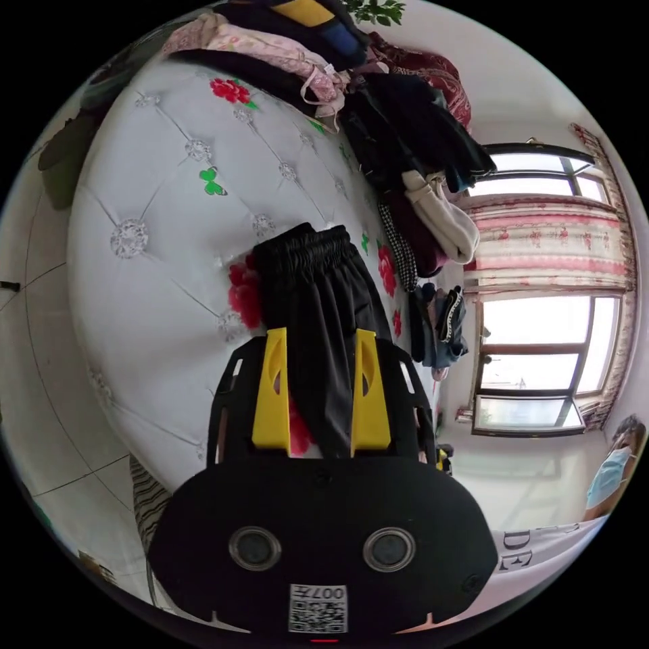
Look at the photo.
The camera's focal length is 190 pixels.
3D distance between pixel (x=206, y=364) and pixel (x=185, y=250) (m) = 0.113
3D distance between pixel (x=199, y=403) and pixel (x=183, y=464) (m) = 0.070
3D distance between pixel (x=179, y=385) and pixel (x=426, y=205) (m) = 0.664
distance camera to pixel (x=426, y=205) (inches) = 17.3
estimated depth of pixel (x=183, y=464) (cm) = 12.7
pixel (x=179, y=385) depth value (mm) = 139
